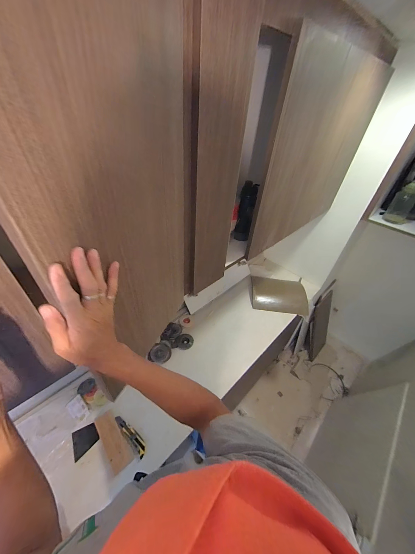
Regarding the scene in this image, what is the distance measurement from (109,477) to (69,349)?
0.89m

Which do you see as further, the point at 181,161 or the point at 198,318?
the point at 198,318

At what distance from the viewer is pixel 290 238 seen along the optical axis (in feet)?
6.12

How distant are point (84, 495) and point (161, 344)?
2.043 feet

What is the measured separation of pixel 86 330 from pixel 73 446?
95.6 cm

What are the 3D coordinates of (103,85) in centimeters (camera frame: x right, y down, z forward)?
(-11.8, -21.6, 24.1)

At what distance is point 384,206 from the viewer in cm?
143.4

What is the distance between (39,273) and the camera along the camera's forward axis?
0.24 metres

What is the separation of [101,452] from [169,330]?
2.019 feet

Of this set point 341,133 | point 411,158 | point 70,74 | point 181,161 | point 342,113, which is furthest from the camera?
point 411,158

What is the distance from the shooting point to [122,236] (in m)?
0.34

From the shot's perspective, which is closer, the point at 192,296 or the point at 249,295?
the point at 192,296

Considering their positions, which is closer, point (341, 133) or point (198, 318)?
point (341, 133)

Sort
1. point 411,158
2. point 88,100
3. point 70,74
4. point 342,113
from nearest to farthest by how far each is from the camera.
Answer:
point 70,74, point 88,100, point 342,113, point 411,158

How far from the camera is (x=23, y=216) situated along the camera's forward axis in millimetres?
205

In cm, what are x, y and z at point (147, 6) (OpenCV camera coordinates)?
(-7.5, -33.5, 26.5)

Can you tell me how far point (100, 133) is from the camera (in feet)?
0.83

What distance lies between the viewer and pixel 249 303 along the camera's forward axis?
1.58 metres

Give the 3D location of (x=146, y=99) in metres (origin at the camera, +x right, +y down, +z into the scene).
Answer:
(-0.088, -0.255, 0.308)

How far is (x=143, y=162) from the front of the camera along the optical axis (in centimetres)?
34.1

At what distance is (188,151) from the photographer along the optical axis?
0.47 m

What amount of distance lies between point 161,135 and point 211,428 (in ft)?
1.63

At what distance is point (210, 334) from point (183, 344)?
0.18 metres
